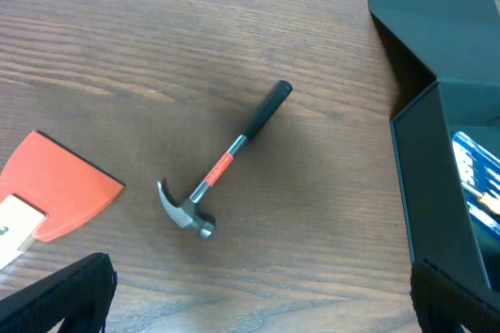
If this picture were projected onto a translucent screen, which side would the orange scraper be on for someone watching from behind it: right or left? Answer: Right.
Which vertical line of a 3x3 composition grid lies closer to the orange scraper: right or left? Answer: Left.
